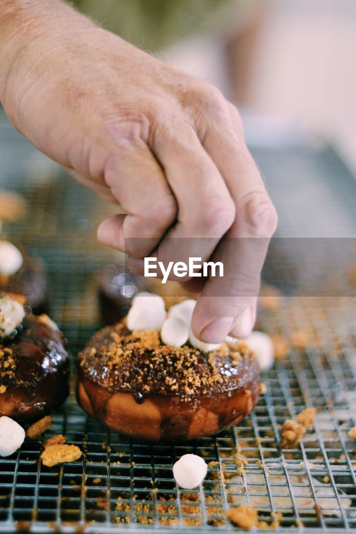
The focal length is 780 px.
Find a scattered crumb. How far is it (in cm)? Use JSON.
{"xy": [60, 454], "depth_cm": 31.4}
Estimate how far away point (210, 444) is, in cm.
33.9
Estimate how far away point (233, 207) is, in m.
0.277
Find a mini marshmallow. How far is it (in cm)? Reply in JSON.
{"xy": [146, 317], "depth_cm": 34.4}
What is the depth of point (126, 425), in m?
0.325
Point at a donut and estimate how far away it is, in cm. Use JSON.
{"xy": [165, 384], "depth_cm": 32.1}
